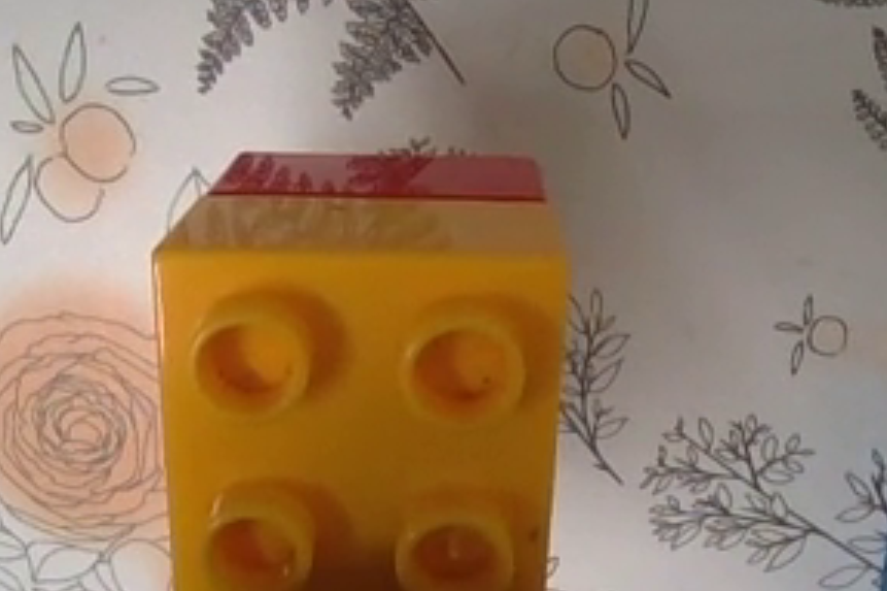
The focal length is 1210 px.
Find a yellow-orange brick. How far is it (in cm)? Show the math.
Location: (356, 348)
Edges: (164, 401), (556, 394)
Size in pixels = √((556 − 164)² + (401 − 394)²) = 392 px
Physical size ≈ 3.1 cm
Distance = focal length × physical size / size in pixels = 1210 × 3.1 / 392 = 9.6 cm
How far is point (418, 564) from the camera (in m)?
0.097
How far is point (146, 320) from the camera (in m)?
0.176
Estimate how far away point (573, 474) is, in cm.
18.1
